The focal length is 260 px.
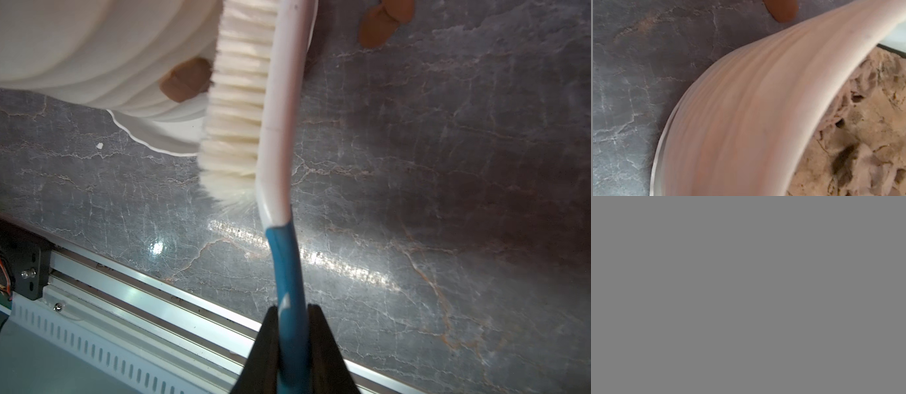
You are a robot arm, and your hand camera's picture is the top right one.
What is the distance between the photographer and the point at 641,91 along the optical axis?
0.676 feet

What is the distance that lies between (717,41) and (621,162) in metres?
0.126

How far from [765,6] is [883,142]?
0.489 ft

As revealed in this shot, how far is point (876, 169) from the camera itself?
16.0cm

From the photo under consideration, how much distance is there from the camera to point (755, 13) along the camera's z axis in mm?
247

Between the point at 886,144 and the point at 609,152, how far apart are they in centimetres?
19.3

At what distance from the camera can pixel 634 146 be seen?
8.15 inches

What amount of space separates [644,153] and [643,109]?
0.112ft

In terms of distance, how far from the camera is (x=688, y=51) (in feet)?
0.726

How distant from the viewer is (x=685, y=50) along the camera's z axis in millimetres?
220

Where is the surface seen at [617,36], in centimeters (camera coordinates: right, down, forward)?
(-10.8, -4.7, 19.5)

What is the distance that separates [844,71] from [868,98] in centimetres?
10.4

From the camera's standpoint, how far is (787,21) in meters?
0.262

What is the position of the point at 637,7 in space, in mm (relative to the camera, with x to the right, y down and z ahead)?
(-94, -71, 200)

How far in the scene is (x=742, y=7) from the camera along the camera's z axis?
24.1 centimetres

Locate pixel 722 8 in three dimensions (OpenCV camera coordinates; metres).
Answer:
(-0.025, -0.078, 0.233)

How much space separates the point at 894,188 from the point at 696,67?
0.515 ft

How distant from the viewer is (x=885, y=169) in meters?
0.161
